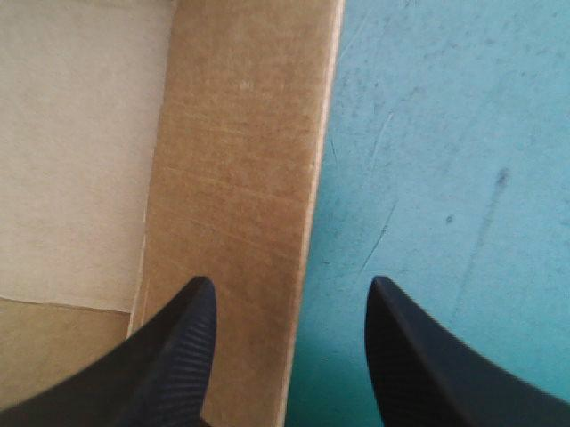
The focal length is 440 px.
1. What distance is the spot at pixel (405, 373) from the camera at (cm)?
8.8
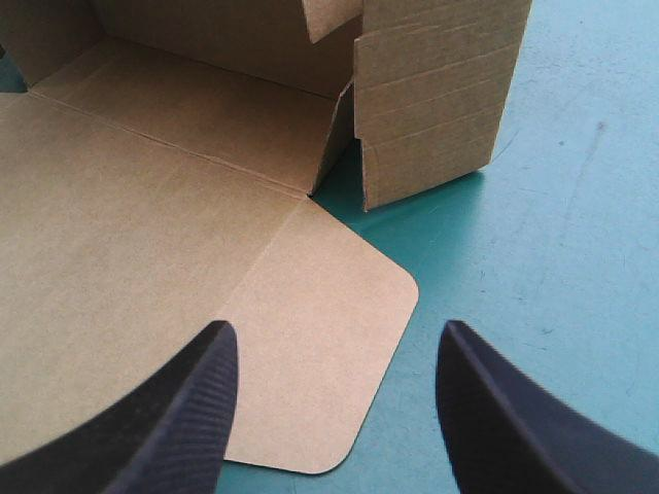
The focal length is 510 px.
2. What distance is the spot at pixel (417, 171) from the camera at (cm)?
32.5
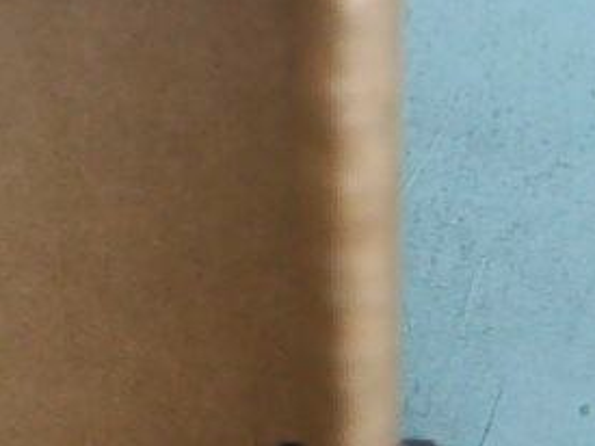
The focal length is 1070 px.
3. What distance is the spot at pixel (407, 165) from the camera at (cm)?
42.8
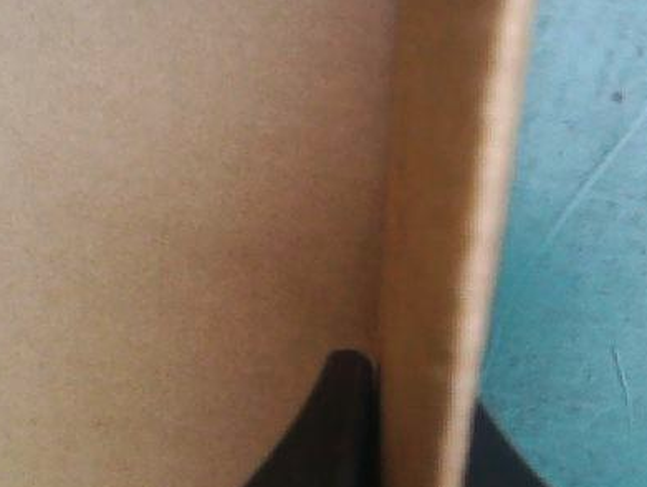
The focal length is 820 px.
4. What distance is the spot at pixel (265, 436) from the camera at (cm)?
17.4
